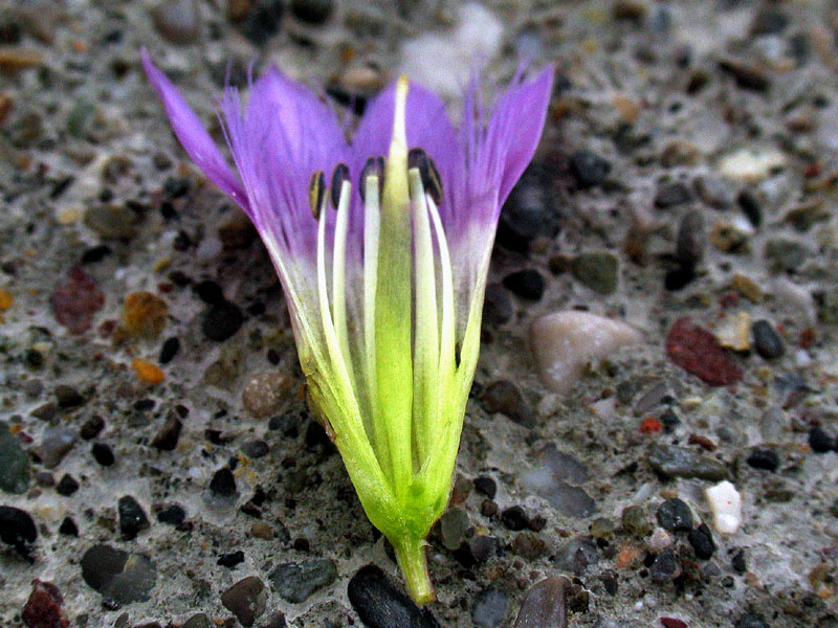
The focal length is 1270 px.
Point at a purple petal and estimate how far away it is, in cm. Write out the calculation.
Location: (193, 134)
Endpoints: (140, 52), (245, 209)
Apparent size = sqrt((245 - 140)^2 + (209 - 52)^2) = 189 px
True size: about 1.1 cm
Depth = focal length * true size / apparent size = 1270 * 1.1 / 189 = 7.4 cm
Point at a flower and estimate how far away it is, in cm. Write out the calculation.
Location: (377, 264)
Endpoints: (314, 92), (432, 595)
Apparent size = sqrt((432 - 314)^2 + (595 - 92)^2) = 517 px
True size: about 3.0 cm
Depth = focal length * true size / apparent size = 1270 * 3.0 / 517 = 7.4 cm
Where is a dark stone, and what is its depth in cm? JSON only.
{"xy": [118, 574], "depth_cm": 6.9}
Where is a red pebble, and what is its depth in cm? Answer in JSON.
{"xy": [701, 354], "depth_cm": 7.8}
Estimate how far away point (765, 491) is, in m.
0.072
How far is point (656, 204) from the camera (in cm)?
8.5
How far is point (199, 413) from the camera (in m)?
0.075
